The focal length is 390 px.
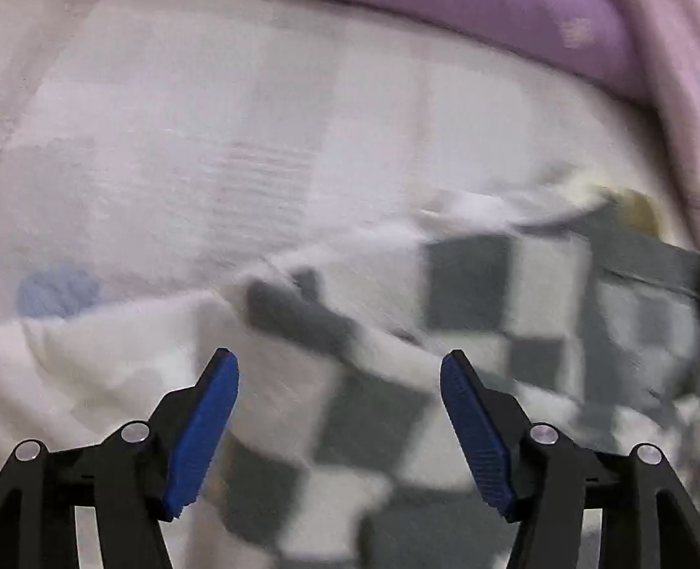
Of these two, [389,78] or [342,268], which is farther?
[389,78]

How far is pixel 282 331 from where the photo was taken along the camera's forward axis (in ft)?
0.545

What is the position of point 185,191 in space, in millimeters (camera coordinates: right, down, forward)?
(-89, -50, 195)

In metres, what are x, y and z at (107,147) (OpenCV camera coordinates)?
(-0.140, -0.078, 0.186)

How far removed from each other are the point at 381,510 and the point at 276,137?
0.210 meters

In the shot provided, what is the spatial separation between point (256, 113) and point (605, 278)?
252 mm

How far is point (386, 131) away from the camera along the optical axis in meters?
0.225

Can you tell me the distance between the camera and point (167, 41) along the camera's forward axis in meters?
0.204

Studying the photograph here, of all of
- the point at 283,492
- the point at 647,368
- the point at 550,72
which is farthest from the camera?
the point at 550,72

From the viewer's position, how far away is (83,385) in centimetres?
14.8

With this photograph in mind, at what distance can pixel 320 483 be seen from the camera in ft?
0.559

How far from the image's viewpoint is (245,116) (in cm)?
20.8

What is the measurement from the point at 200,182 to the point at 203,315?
79mm

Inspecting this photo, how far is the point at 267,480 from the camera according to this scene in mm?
165

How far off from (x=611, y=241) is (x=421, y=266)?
164 millimetres

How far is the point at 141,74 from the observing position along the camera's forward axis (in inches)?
7.74

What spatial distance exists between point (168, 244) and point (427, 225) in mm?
135

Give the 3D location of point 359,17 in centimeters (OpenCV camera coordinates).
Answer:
(0.9, -19.5, 24.0)

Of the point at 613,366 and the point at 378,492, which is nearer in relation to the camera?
the point at 378,492

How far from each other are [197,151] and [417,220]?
0.420 ft

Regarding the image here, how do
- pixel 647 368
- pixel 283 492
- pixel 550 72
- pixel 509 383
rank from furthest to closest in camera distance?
pixel 550 72, pixel 647 368, pixel 509 383, pixel 283 492

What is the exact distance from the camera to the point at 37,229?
0.166m
